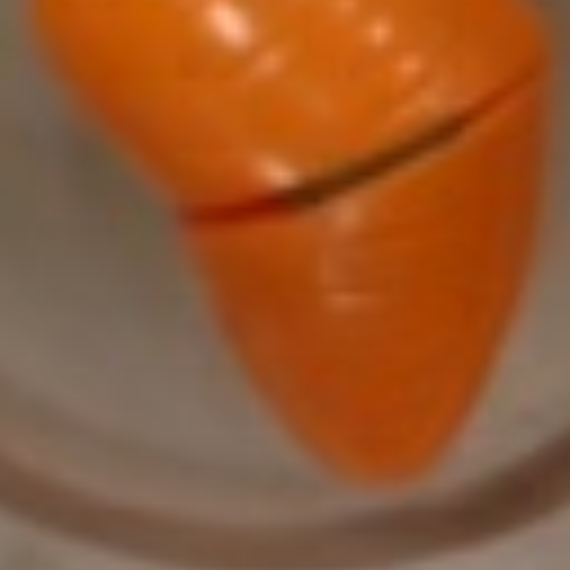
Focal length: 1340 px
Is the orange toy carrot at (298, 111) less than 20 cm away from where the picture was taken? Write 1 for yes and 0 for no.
1

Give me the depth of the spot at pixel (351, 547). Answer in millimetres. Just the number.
151

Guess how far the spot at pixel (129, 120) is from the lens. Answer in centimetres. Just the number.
11.5

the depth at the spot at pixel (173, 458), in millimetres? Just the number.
154

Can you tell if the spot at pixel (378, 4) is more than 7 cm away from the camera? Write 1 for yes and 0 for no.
1

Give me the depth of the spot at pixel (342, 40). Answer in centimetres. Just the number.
10.9

